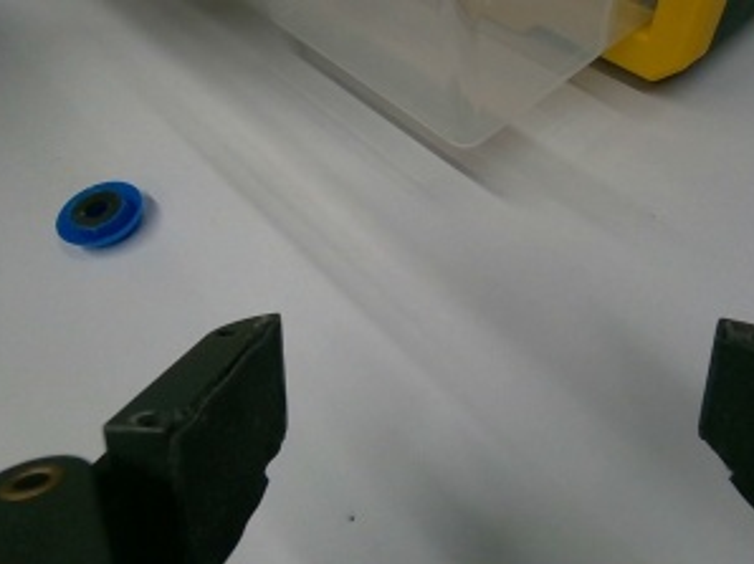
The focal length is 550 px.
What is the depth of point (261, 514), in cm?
14.0
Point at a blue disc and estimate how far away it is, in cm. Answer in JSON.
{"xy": [99, 218], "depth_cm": 18.9}
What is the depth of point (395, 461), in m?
0.145
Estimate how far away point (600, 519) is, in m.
0.134
